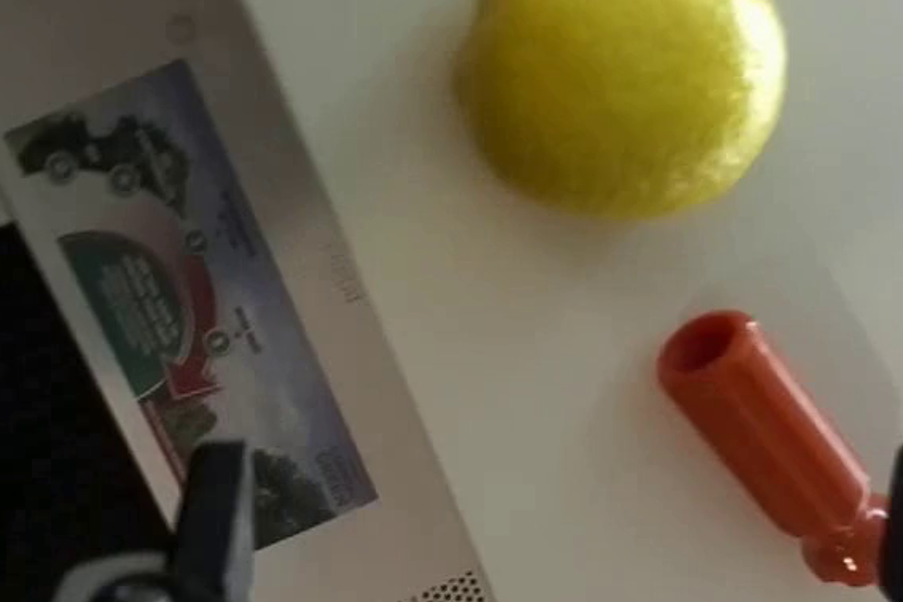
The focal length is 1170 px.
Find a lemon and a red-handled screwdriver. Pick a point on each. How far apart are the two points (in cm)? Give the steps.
Lemon: pixel (629, 67), depth ≈ 25.2 cm
Red-handled screwdriver: pixel (763, 446), depth ≈ 29.6 cm
Offset across the image ≈ 9.6 cm
Depth offset = 29.6 − 25.2 = 4.4 cm
Straight-line distance = √(offset across the image² + depth offset²) = √(9.6² + 4.4²) = 10.6 cm
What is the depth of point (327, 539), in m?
0.513
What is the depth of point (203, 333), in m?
0.477
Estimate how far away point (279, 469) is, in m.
0.499
